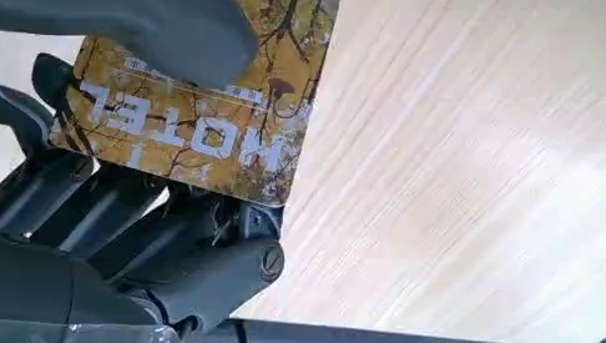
**What's the depth to pixel <368, 242>? Answer in cm.**
33.6 centimetres.

**Check whether the camera can see a yellow-brown hotel card. (yes/no)**
Yes.

**How far does pixel <440, 155> lie from the point of view of this shot? Answer in cm.**
30.1 centimetres.

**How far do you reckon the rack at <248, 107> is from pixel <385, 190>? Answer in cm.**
No rack in this image.

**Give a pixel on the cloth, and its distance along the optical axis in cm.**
Not in the image.

